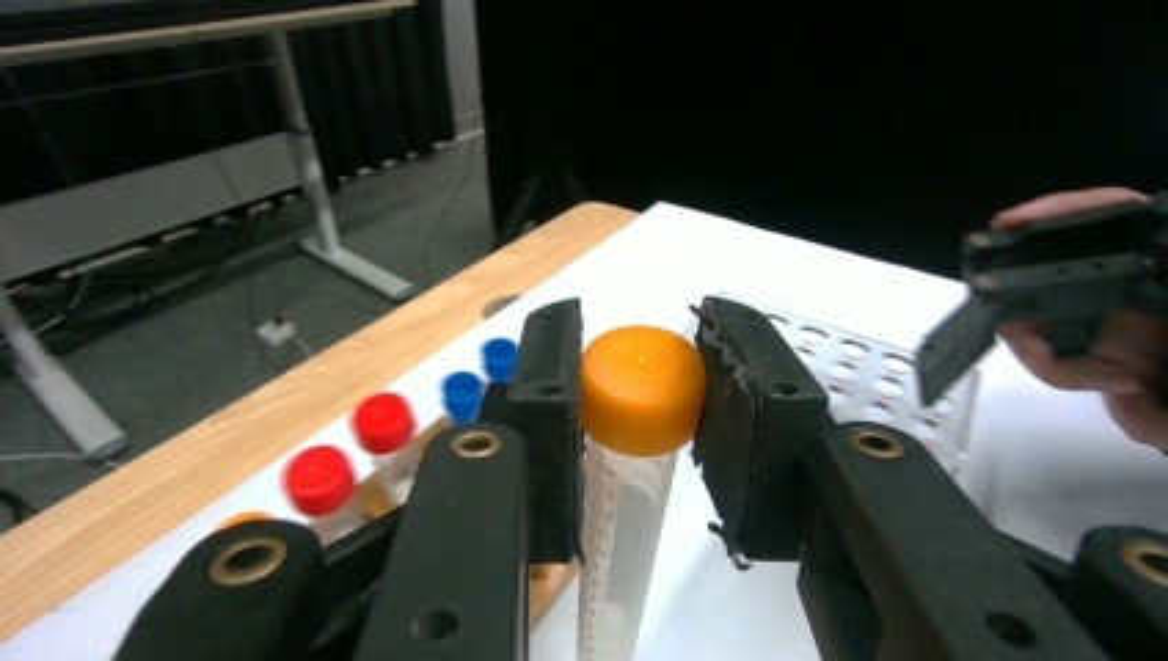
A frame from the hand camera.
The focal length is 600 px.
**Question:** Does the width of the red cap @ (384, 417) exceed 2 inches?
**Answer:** no

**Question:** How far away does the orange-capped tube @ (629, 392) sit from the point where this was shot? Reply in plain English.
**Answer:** Its depth is about 3.4 inches.

